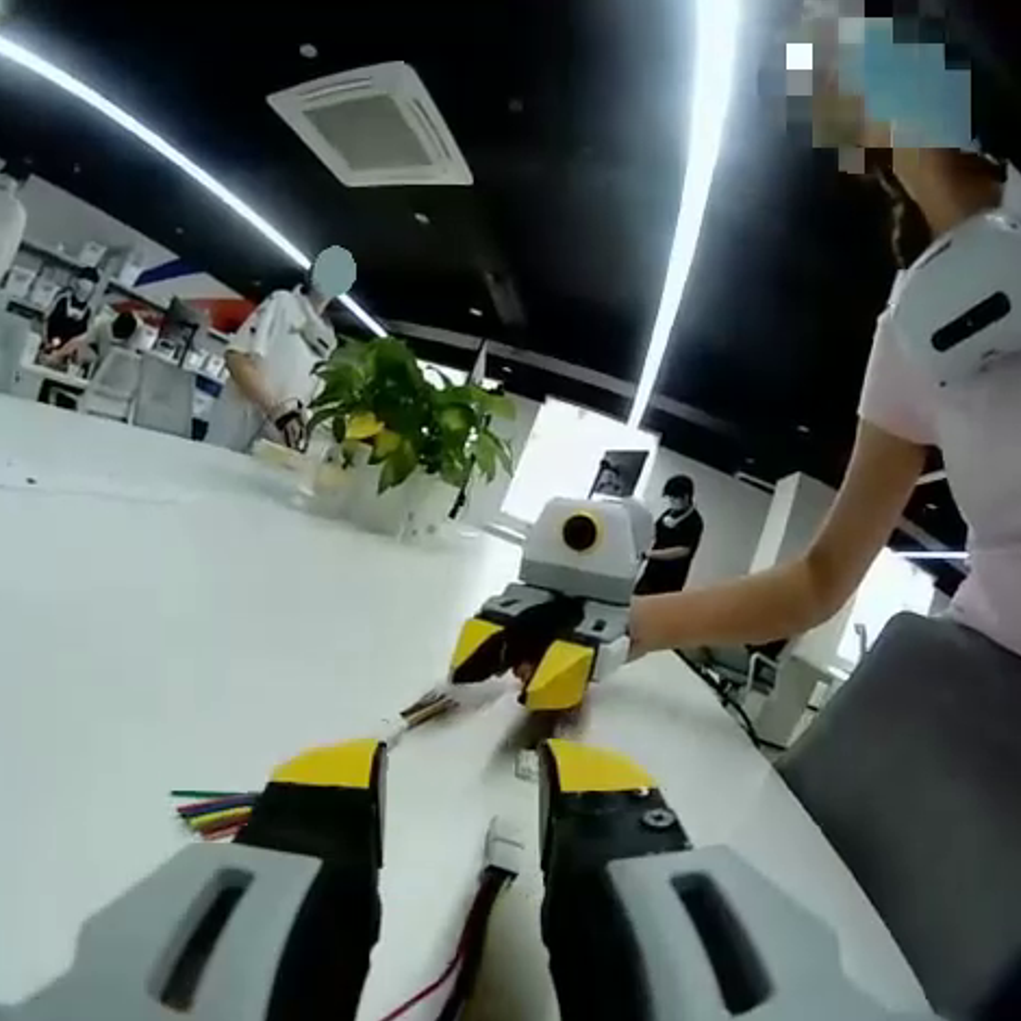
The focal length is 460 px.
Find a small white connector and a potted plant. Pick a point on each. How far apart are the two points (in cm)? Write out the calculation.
Small white connector: pixel (505, 843), depth ≈ 12.5 cm
Potted plant: pixel (413, 437), depth ≈ 68.9 cm
Gap in the image plane ≈ 26.5 cm
Depth gap = 68.9 - 12.5 = 56.4 cm
Straight-line distance = √(gap in the image plane² + depth gap²) = √(26.5² + 56.4²) = 62.3 cm
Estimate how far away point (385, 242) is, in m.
3.406
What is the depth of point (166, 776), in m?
0.094
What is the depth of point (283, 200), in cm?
299.8
